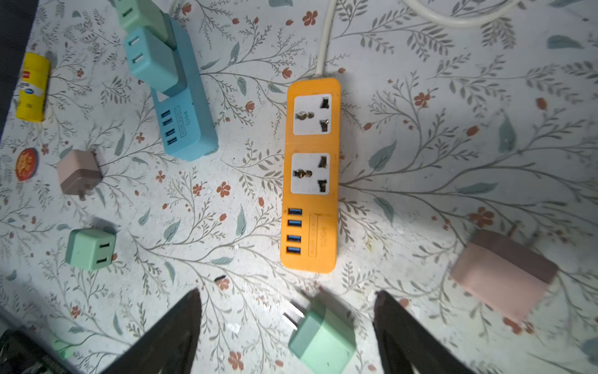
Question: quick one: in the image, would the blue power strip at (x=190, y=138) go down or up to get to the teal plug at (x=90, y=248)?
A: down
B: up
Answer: A

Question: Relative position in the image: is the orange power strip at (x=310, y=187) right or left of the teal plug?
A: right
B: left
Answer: A

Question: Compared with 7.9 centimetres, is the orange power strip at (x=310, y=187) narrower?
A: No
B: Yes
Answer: B

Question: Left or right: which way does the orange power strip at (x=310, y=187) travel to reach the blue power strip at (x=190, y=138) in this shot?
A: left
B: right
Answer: A

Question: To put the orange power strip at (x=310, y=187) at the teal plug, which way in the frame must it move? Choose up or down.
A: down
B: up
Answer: A

